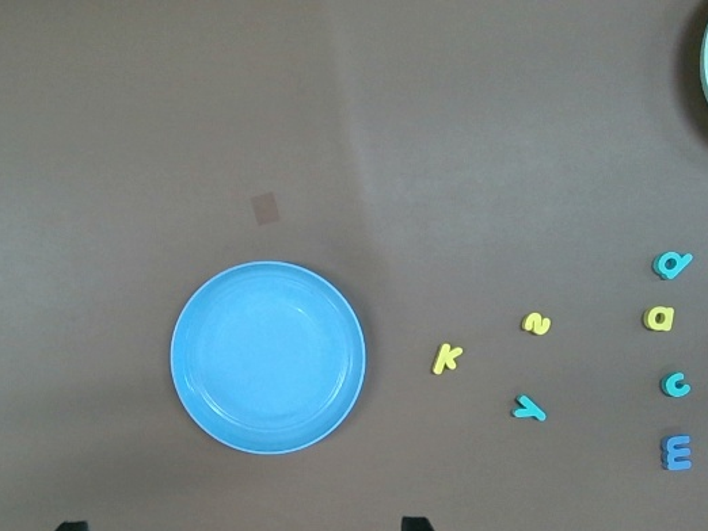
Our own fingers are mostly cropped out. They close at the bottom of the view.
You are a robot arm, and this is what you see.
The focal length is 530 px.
[request] How far forward along the gripper's pointing direction does the blue plate at <269, 355> sit relative to the gripper's fingertips? (Unit: inches) No need to be exact. Digits only.
[reply] 15
